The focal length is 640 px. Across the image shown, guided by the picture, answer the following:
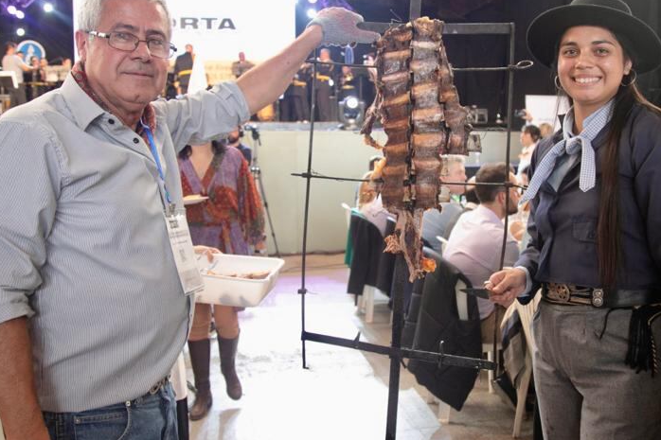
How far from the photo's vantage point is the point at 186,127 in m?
1.68

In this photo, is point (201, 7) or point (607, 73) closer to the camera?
point (607, 73)

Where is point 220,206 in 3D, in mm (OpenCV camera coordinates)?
(-617, -75, 3613)

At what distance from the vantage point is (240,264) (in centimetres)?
319

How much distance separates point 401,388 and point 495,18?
1127cm

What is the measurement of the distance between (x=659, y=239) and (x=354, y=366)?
9.72ft

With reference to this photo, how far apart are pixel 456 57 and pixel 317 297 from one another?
979 cm

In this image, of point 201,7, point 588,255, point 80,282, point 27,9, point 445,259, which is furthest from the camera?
point 27,9

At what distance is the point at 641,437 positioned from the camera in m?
1.52

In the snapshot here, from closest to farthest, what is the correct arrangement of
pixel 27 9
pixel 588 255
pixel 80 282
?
pixel 80 282 < pixel 588 255 < pixel 27 9

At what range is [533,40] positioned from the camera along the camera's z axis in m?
1.79

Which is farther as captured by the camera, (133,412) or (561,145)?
(561,145)

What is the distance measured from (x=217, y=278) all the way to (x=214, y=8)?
32.9 feet

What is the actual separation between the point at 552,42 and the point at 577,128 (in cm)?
26

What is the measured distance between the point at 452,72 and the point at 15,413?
1244 mm

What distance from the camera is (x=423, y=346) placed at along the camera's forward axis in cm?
319

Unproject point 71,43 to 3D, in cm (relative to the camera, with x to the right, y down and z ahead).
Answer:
(-583, -400, 1462)

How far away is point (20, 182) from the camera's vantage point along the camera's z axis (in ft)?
3.78

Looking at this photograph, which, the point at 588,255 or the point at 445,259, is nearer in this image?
the point at 588,255

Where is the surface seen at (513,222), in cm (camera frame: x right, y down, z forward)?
(121, 2, 416)

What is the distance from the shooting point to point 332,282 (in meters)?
6.89

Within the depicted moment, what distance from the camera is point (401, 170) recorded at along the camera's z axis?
5.23 ft

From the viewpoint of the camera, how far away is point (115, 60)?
1320 millimetres
